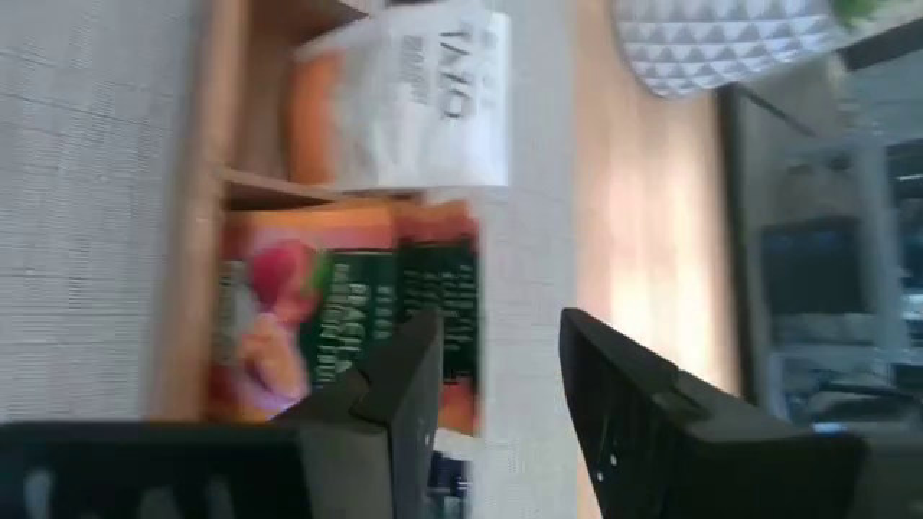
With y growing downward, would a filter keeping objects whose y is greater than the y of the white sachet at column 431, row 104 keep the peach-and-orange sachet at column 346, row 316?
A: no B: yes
B: yes
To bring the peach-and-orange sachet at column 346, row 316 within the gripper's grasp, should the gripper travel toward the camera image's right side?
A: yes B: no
B: no
